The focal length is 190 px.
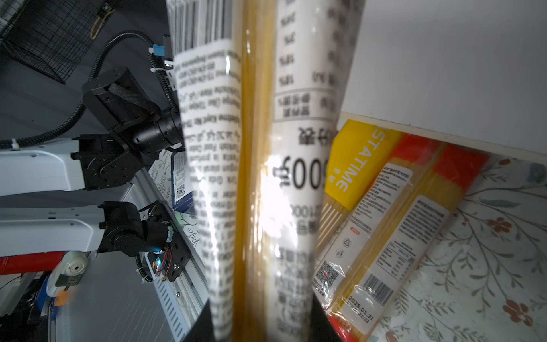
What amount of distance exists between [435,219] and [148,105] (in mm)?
397

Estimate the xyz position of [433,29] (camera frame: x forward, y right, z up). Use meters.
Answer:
(0.242, 0.216, 0.163)

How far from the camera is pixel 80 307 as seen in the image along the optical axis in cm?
57.0

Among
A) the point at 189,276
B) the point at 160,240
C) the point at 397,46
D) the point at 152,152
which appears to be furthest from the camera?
the point at 160,240

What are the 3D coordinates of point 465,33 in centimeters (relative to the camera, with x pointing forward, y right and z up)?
(22.2, 23.5, 14.5)

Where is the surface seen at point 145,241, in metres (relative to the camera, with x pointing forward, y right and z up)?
(0.404, -0.248, -0.147)

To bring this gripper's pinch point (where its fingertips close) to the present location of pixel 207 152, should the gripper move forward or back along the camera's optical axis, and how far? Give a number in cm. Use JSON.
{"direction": "back", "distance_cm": 4.2}

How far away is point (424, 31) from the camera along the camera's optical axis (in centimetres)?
24.7

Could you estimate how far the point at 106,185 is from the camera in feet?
0.985

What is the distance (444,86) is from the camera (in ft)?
0.708

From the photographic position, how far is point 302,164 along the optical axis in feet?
0.161

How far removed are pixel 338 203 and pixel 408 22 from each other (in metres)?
0.253

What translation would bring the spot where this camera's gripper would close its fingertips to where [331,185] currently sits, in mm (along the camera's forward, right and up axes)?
(188, 101, 24)

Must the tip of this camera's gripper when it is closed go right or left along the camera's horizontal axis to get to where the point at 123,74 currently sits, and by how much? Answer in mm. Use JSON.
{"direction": "left", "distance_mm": 185}

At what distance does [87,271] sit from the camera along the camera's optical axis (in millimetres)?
615

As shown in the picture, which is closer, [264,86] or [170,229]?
[264,86]

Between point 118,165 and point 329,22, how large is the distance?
34.4 cm

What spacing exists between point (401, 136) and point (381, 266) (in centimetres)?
16.3

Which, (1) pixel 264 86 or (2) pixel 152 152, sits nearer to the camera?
(1) pixel 264 86

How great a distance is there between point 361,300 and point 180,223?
40.1 centimetres

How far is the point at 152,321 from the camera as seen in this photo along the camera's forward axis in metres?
0.406

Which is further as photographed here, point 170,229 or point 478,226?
point 170,229

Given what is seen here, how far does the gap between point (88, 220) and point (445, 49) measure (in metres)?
0.570

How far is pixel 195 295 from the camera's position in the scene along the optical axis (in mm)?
376

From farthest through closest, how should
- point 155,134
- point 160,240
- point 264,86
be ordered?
point 160,240 > point 155,134 > point 264,86

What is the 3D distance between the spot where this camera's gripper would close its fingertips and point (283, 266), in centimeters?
4.9

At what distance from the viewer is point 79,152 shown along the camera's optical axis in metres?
0.268
